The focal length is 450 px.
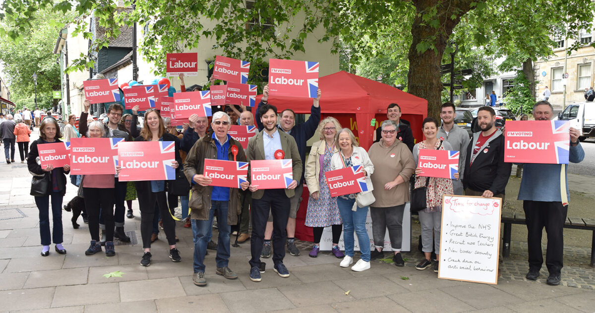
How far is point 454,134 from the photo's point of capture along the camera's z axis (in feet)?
20.2

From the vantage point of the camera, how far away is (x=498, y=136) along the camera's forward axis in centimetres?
539

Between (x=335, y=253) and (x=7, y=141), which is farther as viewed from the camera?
(x=7, y=141)

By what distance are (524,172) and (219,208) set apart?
360 centimetres

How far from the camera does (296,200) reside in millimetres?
6246

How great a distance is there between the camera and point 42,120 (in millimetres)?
6020

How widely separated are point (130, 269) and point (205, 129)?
205cm

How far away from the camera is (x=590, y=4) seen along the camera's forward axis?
1126cm

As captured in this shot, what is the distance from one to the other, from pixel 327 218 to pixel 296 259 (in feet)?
2.28

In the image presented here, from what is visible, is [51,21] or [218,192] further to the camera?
[51,21]

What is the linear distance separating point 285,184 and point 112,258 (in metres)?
2.69

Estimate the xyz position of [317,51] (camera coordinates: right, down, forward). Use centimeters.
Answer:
(82, -424, 1847)

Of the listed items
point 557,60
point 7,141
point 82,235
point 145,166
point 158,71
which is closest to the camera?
point 145,166

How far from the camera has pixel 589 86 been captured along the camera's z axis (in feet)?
116

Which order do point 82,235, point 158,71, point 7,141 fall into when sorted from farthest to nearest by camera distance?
point 7,141
point 158,71
point 82,235

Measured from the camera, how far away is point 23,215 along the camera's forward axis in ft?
28.1

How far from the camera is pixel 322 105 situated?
803cm

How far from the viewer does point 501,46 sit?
51.0 ft

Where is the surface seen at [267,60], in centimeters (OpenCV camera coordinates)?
(-119, -376, 1781)

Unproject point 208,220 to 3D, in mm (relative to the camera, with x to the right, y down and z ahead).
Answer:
(-989, 717, 5078)

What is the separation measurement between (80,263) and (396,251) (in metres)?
4.03

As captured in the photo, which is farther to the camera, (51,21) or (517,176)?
(517,176)

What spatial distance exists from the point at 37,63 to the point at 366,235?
61.6m
